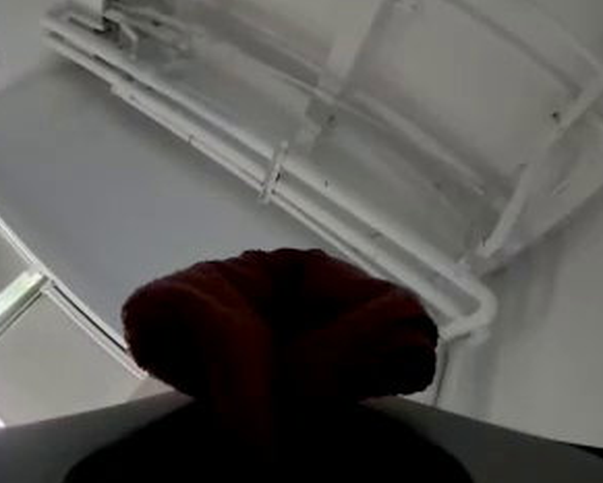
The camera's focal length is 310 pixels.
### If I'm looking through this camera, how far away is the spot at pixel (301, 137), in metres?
About 2.20 m

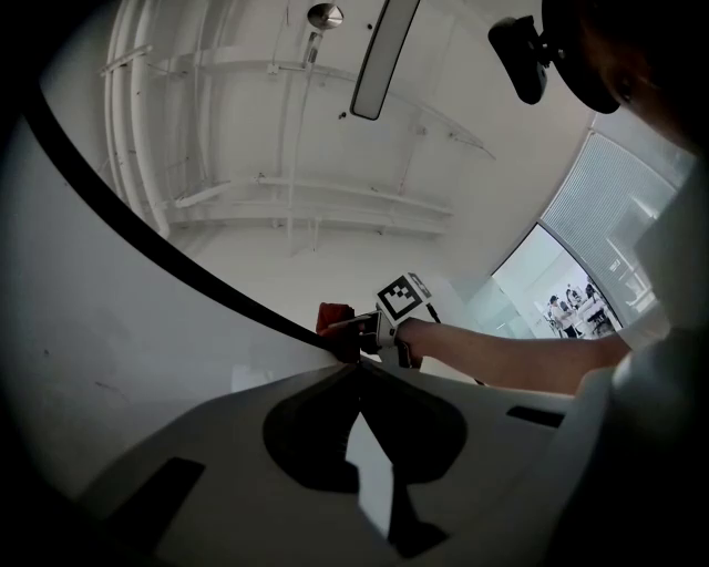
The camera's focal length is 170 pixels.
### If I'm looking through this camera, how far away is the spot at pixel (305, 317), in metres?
About 1.21 m

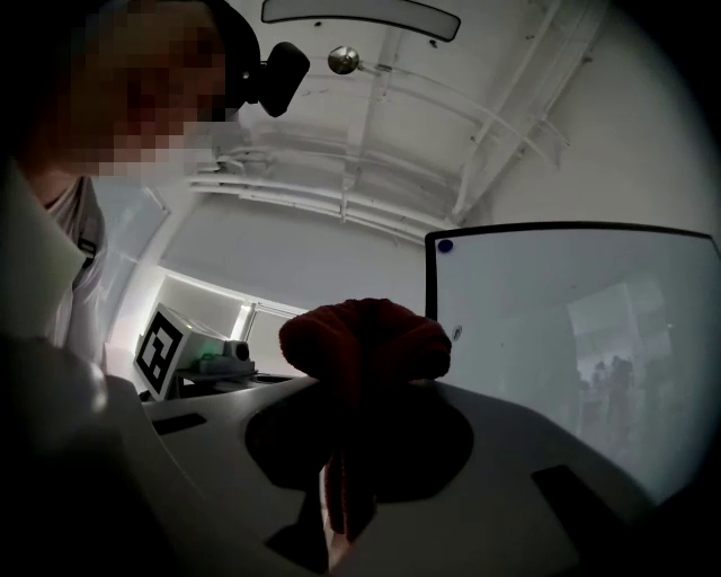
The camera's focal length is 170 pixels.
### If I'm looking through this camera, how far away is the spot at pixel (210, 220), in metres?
About 1.67 m

